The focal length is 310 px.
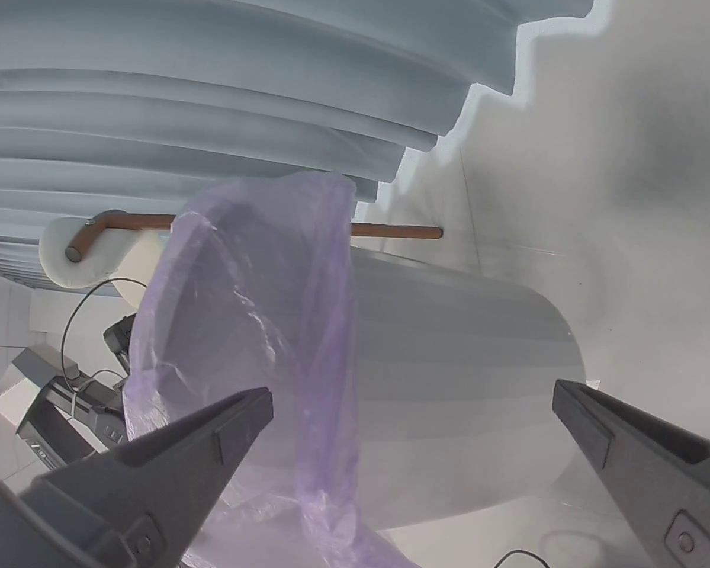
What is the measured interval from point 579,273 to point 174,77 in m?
0.719

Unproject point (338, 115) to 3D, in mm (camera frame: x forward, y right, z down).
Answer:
(544, -42, -324)

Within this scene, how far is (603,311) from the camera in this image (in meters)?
0.327

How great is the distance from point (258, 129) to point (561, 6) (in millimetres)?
641

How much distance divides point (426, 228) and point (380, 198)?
1.088ft

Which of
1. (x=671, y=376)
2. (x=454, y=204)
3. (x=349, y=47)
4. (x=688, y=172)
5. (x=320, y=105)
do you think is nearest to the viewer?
(x=688, y=172)

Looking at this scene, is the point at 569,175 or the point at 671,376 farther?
the point at 569,175

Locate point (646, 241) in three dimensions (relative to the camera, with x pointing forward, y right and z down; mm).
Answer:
(264, 351, -41)

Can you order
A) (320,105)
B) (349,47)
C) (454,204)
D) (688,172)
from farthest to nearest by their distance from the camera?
(454,204) > (320,105) > (349,47) > (688,172)

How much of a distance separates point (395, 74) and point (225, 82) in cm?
30.8

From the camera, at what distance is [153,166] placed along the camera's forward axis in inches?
27.89

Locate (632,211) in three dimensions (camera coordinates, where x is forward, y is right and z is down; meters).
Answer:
(0.279, 0.346, -0.083)

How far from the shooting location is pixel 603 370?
32.8cm

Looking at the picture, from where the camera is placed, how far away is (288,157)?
71.4 cm

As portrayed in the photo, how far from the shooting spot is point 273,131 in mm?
650

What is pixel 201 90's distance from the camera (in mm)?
457

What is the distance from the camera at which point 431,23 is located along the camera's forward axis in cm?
34.5

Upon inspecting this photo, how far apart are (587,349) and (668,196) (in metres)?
0.234

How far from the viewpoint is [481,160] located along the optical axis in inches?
21.42

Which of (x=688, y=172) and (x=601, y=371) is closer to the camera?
(x=688, y=172)

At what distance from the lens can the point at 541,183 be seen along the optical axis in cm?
41.6

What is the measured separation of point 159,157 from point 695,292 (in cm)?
105.5

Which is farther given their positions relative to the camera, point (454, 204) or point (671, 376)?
point (454, 204)
